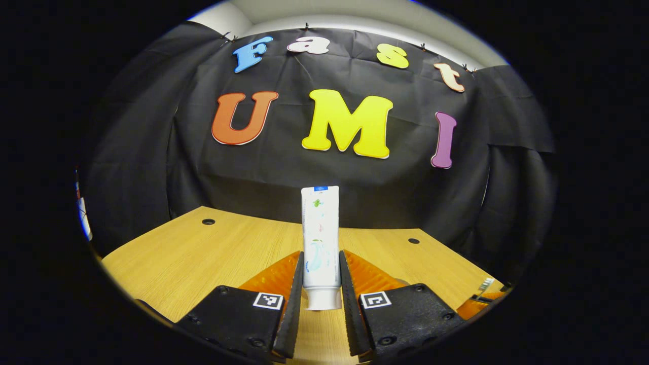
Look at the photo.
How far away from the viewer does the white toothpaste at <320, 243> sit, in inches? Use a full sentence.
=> The depth of the white toothpaste at <320, 243> is 4.7 in.
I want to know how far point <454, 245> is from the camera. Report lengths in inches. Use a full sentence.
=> In this image, the depth of point <454, 245> is roughly 22.8 in.
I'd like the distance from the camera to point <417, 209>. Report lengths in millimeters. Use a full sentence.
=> The camera is separated from point <417, 209> by 631 mm.
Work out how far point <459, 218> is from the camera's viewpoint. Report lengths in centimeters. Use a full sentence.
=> Seen from the camera, point <459, 218> lies at a depth of 56.2 cm.
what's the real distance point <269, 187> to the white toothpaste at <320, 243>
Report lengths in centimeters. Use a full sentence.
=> The 3D distance between point <269, 187> and the white toothpaste at <320, 243> comes to 50.3 cm.
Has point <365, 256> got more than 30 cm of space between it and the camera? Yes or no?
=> Yes.
